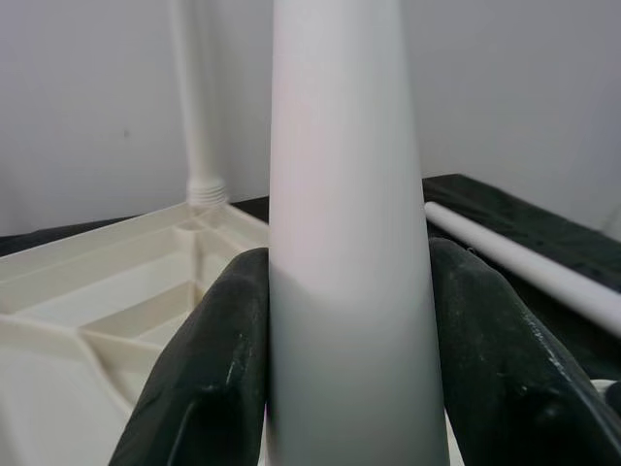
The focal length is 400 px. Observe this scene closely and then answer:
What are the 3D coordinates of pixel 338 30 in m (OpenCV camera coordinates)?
(0.005, -0.043, 0.083)

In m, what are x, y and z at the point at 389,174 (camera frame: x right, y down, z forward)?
(0.015, -0.012, 0.080)

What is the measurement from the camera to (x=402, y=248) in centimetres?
7.7

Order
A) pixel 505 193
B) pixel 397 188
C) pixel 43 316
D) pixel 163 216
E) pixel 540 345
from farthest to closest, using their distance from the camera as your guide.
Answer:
pixel 505 193 → pixel 163 216 → pixel 43 316 → pixel 397 188 → pixel 540 345

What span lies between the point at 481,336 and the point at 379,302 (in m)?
0.018

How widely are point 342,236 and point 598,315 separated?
386mm

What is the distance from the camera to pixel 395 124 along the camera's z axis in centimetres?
8.3

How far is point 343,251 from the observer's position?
0.245ft

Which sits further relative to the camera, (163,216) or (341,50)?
(163,216)

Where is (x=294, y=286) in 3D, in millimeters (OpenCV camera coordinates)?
(-4, 10, 76)

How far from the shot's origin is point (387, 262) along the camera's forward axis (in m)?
0.075

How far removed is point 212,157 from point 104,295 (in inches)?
8.48

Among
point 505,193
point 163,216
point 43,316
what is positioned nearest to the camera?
point 43,316

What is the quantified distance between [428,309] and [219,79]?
1.807ft

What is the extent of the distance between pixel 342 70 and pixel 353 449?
0.073 metres

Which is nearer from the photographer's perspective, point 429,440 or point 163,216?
point 429,440

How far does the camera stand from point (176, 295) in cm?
35.7

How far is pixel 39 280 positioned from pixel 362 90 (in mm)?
412

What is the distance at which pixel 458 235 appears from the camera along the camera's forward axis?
505 mm

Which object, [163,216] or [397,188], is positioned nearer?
[397,188]

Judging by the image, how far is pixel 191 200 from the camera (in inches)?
19.88

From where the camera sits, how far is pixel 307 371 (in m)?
0.072

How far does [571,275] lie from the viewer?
0.383 m
